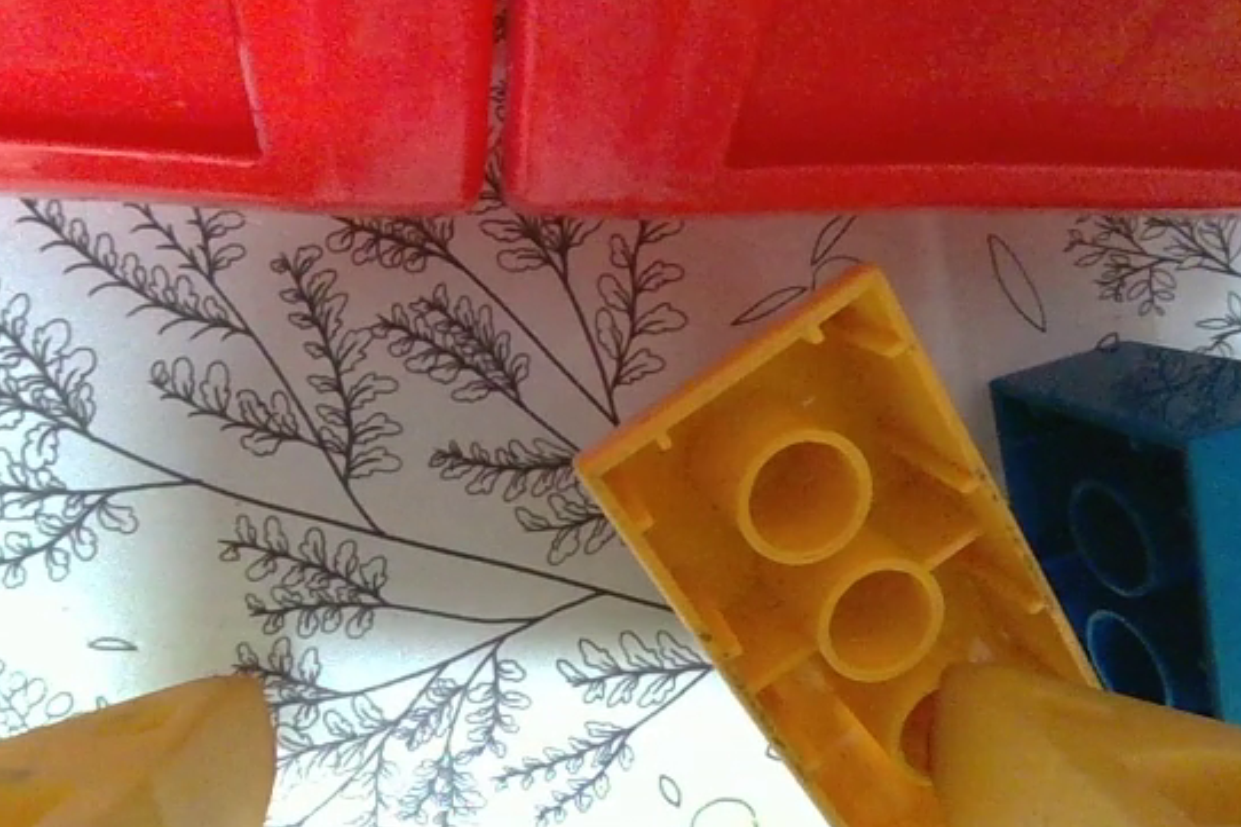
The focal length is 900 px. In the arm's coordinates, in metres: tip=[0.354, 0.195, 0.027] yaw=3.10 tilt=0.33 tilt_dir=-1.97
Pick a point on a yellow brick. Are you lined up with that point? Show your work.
Yellow brick: at (836, 560)
Spot straight below the gripper: (585, 654)
Offset right in the image ≈ 0.023 m
Offset up in the image ≈ 0.018 m
Image right, in the arm's axes = (cos(yaw), sin(yaw)) = (cos(3.10), sin(3.10)) = (-0.999, 0.042)
Image up, in the arm's axes = (-sin(yaw), cos(yaw)) = (-0.042, -0.999)
Move = offset right × image right + offset up × image up = 0.023 × (-0.999, 0.042) + 0.018 × (-0.042, -0.999) = (-0.024, -0.017) m
New position = tip + move = (0.354, 0.195) + (-0.024, -0.017) = (0.330, 0.178) m
Length of the move = √((-0.024)² + (-0.017)²) = 0.029 m
Lined up (within 0.02 m)? 0.029 ≥ 0.02, so no
